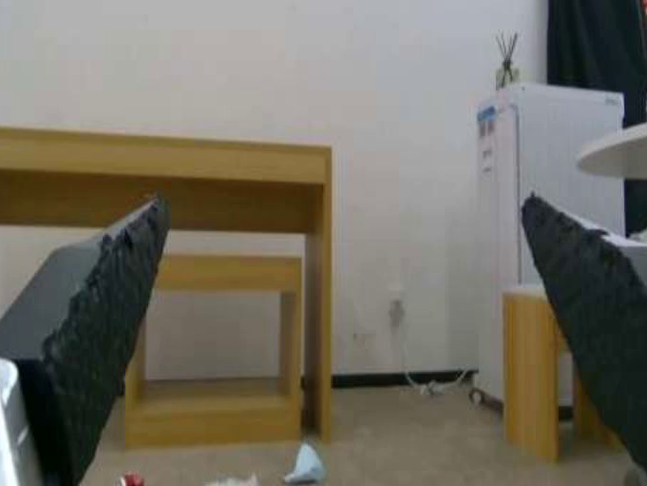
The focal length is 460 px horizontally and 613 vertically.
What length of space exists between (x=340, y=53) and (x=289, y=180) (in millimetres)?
925

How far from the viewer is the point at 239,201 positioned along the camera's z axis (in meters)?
1.86

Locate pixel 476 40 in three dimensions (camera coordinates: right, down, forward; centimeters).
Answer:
(82.6, -82.7, 247.3)

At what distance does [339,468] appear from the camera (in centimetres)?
138.7

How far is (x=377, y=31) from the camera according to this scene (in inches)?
92.01

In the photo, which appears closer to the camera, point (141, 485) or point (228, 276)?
point (141, 485)

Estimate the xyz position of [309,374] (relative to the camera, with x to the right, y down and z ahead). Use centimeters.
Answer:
(-5.8, 36.3, 170.2)

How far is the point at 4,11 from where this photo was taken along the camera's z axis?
193.4 centimetres

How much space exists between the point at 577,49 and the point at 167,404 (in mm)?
2515

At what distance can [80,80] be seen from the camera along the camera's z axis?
2.00m

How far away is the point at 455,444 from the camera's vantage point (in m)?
1.59

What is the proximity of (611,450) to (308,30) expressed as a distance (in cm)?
181.4

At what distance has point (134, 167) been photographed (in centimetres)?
146.3

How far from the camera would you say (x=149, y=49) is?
6.807 ft

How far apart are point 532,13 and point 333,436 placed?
82.23 inches

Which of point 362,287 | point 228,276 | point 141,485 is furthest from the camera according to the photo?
point 362,287

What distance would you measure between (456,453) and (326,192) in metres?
0.78

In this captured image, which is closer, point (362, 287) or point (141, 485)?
point (141, 485)

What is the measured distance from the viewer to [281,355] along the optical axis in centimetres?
182.2

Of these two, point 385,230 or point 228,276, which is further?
point 385,230

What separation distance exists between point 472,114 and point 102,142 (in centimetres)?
184.5

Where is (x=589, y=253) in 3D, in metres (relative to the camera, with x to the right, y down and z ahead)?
(0.058, 0.002, 0.102)

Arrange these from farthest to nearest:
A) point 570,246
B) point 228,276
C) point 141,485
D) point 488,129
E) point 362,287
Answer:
point 362,287 → point 488,129 → point 228,276 → point 141,485 → point 570,246
